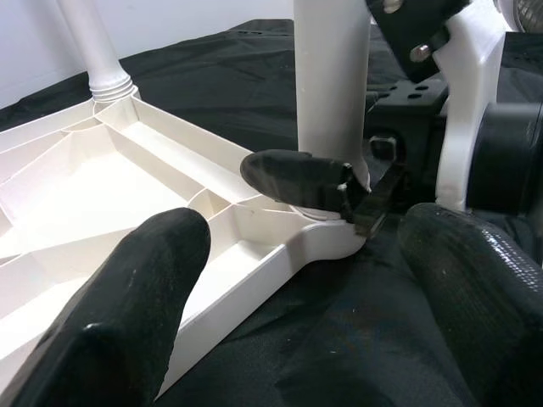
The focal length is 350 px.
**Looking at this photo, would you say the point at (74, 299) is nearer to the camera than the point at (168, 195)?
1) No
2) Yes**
2

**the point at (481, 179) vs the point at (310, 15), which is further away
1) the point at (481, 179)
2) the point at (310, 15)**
2

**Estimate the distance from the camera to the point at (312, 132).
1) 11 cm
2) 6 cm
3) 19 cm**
3

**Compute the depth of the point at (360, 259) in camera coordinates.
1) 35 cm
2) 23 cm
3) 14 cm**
2

